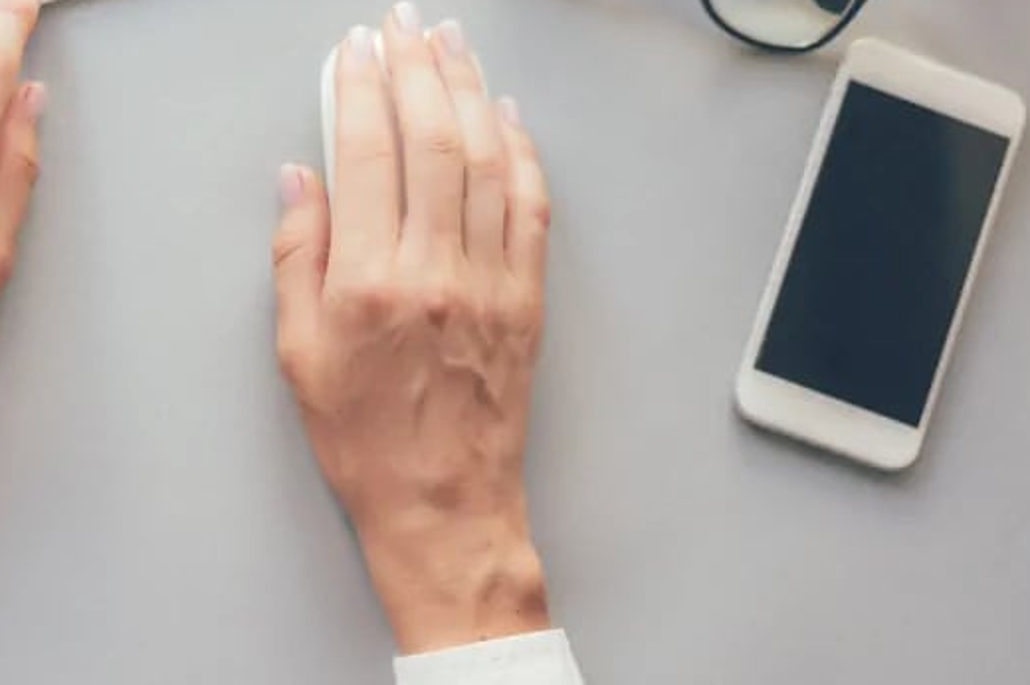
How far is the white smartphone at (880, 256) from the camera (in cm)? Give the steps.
Edges: (943, 63), (818, 449)
Physical span parallel to the image plane ≈ 20.2 cm
Span in pixels = sqrt((943 - 818)^2 + (449 - 63)^2) = 406 px
Focal length ≈ 1480 px
Distance = focal length * physical span / span in pixels = 1480 * 20.2 / 406 = 73.6 cm
